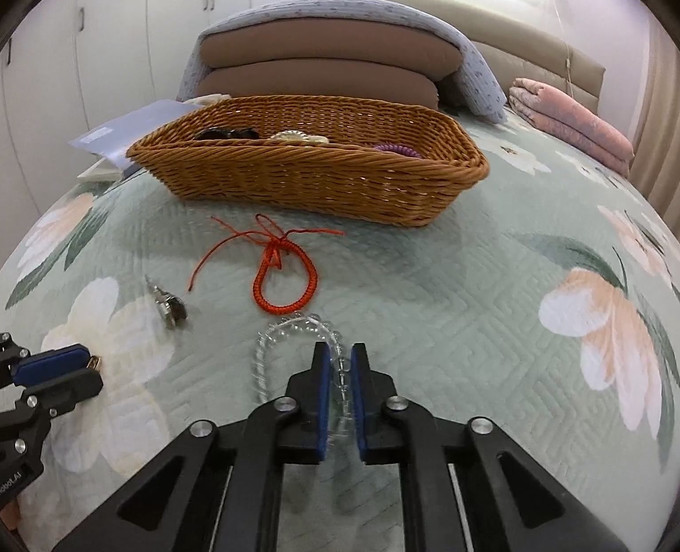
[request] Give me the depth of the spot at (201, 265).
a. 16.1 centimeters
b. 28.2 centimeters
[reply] a. 16.1 centimeters
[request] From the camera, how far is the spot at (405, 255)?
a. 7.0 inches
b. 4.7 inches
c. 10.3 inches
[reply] a. 7.0 inches
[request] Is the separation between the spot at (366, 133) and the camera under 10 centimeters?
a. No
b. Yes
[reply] a. No
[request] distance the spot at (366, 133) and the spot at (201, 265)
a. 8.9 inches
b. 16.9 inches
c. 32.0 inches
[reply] a. 8.9 inches
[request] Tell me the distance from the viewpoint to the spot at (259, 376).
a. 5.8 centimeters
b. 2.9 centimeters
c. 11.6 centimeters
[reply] c. 11.6 centimeters
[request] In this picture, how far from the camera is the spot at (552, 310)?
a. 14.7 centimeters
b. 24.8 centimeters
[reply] a. 14.7 centimeters
